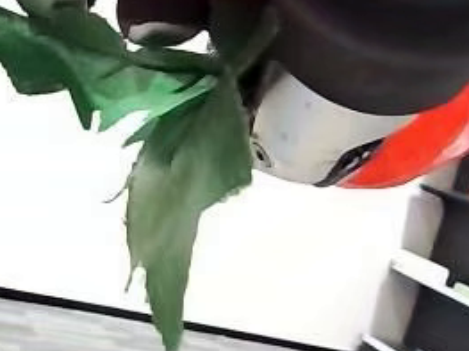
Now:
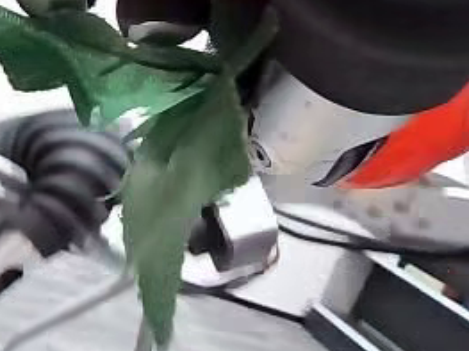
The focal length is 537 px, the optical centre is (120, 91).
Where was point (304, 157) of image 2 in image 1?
on the gripper
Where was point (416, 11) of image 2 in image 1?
on the gripper
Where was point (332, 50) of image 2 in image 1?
on the gripper
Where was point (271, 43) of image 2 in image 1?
on the gripper
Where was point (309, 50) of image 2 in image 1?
on the gripper
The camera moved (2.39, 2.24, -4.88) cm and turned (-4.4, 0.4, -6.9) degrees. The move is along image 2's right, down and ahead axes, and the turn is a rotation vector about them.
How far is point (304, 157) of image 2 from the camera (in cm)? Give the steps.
Match in image 1: it moves with the camera, so can't triangulate
Depth by eye ≈ 10.9 cm
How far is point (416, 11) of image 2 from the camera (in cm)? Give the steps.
Match in image 1: it moves with the camera, so can't triangulate
Depth by eye ≈ 6.5 cm
